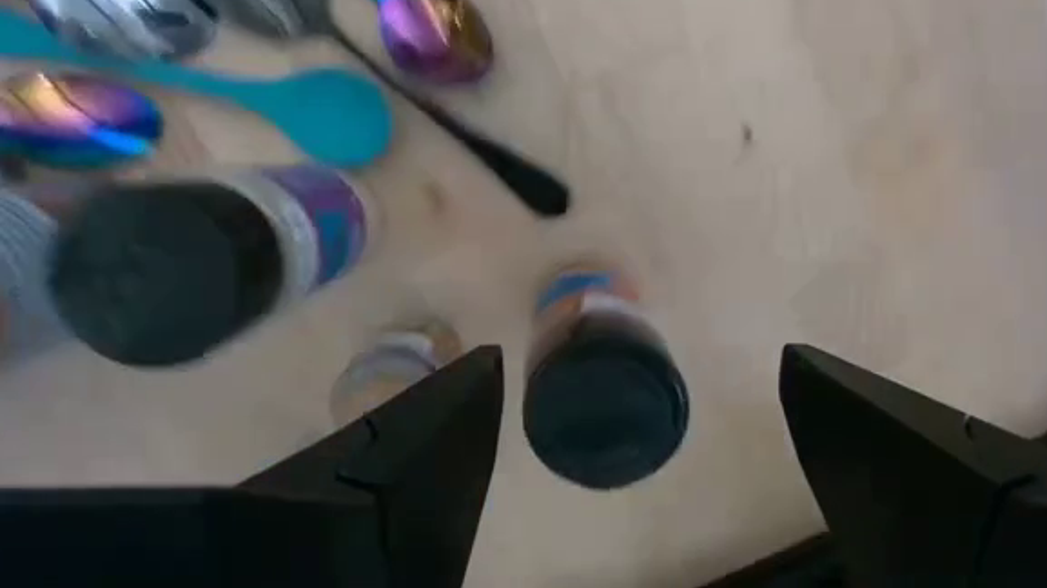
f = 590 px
### For my lab report, what is the width of the lid at (606, 407) (centimeters)? Round it. Say it as you would aloud.
four centimetres

